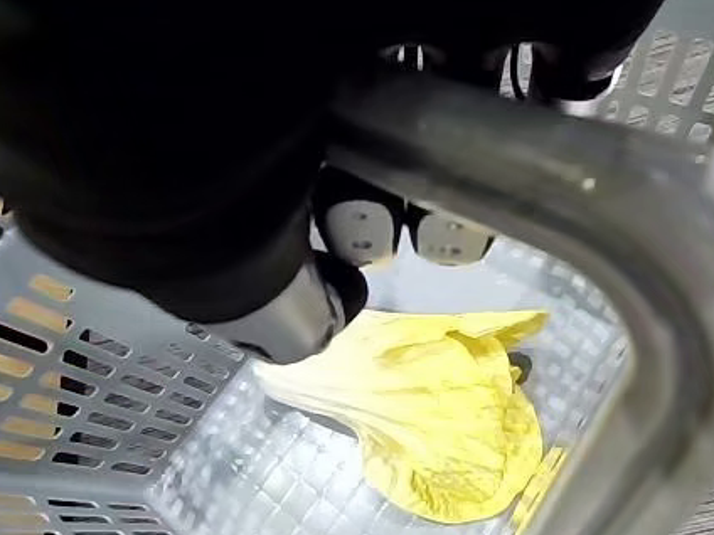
| camera proximity the spot at (666, 36) vs the spot at (561, 327) | The spot at (666, 36) |
| nearest to cam (the spot at (19, 364)|the spot at (201, 520)) | The spot at (19, 364) |
| yellow leafy vegetable (x, y) | (438, 411) |
